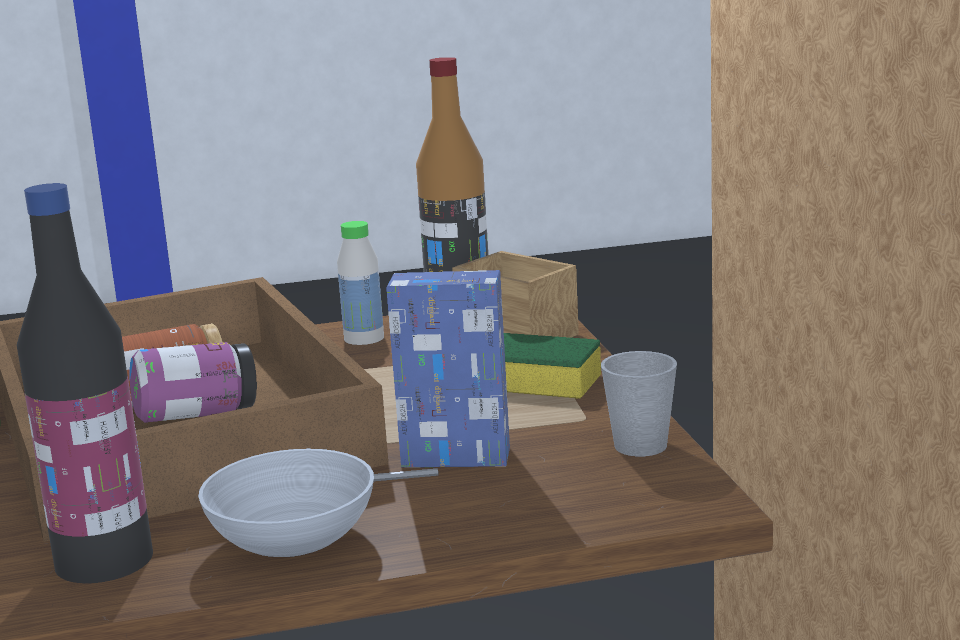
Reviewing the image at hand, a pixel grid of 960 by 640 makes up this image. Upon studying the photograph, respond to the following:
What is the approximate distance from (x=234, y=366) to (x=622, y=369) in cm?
37.5

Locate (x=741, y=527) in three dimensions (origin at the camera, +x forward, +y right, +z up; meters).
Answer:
(1.106, 0.206, -0.164)

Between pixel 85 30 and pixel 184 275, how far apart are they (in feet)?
2.74

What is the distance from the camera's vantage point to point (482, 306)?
1.19 meters

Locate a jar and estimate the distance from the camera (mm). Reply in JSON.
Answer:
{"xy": [192, 381], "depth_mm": 1333}

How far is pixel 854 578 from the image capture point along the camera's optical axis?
1458 mm

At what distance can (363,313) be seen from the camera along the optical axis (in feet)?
5.12

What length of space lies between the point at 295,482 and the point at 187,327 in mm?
318

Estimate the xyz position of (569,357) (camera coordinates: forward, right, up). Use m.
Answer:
(1.377, 0.088, -0.037)

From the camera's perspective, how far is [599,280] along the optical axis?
163.21 inches

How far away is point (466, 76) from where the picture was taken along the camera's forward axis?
423.2 cm

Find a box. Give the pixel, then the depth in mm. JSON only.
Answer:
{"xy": [449, 368], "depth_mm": 1210}

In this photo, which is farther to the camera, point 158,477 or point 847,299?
point 847,299

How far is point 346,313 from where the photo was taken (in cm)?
156.5

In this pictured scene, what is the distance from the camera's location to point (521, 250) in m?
4.43

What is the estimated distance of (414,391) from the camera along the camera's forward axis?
122.0 centimetres

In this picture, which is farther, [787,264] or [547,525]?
[787,264]

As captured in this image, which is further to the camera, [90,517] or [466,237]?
[466,237]

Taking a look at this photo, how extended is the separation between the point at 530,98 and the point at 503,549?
3.32 metres
